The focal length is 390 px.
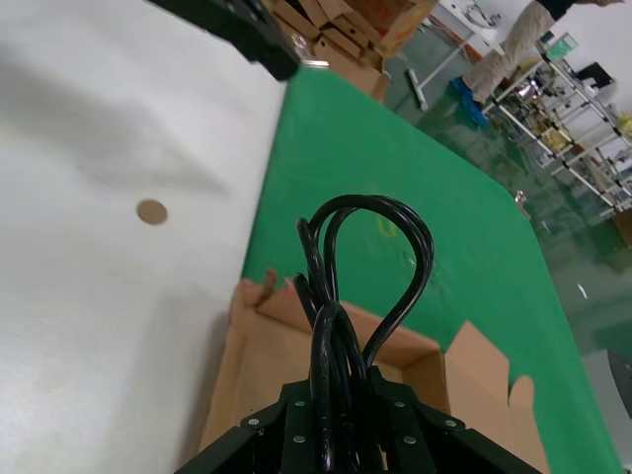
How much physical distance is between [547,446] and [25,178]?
61.2 cm

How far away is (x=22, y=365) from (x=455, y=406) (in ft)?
1.084

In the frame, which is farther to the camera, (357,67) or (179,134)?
(357,67)

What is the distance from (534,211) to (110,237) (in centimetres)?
366.2

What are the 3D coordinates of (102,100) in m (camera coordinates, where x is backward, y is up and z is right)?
(-0.367, 0.133, -0.207)

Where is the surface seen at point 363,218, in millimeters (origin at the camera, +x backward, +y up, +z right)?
(-497, 26, 59)

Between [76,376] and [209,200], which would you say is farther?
[209,200]

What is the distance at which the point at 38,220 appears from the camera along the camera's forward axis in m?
0.280

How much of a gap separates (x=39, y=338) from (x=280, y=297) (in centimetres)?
16.4

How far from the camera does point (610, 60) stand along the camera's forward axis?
159.68 inches

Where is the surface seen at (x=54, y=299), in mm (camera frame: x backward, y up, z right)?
(-260, -41, -179)

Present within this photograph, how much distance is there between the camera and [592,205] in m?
4.493

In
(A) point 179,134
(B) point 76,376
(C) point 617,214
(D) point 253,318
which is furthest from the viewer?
(C) point 617,214

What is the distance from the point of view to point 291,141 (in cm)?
49.7

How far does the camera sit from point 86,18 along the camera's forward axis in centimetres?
40.9

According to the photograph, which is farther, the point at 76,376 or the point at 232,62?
the point at 232,62

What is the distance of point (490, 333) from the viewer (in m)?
0.524

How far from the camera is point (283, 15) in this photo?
53.60 inches

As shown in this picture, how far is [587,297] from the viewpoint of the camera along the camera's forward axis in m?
2.990

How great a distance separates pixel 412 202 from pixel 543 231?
123.78 inches

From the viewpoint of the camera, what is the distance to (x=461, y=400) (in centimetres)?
35.5

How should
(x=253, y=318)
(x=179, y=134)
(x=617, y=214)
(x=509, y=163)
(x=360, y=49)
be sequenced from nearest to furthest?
(x=253, y=318), (x=179, y=134), (x=360, y=49), (x=509, y=163), (x=617, y=214)

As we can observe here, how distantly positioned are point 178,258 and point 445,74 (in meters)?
4.256
